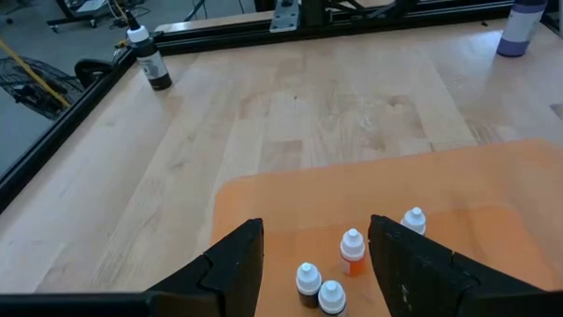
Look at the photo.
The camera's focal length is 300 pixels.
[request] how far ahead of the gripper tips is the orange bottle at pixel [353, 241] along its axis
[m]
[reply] 0.08 metres along the approach axis.
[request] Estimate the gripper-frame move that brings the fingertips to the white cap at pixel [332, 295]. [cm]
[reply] The TCP reaches the white cap at pixel [332, 295] after a tool-frame translation of 2 centimetres to the right, 8 centimetres down and 6 centimetres forward.
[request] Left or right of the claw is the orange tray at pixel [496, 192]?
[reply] Right, that's it.
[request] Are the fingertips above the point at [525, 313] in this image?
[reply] Yep.
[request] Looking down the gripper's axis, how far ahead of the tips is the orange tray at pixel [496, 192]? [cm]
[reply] 15 centimetres along the approach axis.
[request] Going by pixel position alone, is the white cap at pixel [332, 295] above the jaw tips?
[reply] Nope.
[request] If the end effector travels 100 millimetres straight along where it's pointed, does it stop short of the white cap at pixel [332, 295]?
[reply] nope
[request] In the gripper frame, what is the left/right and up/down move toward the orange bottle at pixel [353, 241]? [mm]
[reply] You'd move 36 millimetres to the right and 62 millimetres down.
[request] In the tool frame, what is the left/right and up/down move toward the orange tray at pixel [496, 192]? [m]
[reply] The alignment correction needed for the orange tray at pixel [496, 192] in gripper coordinates is 0.18 metres to the right and 0.05 metres down.
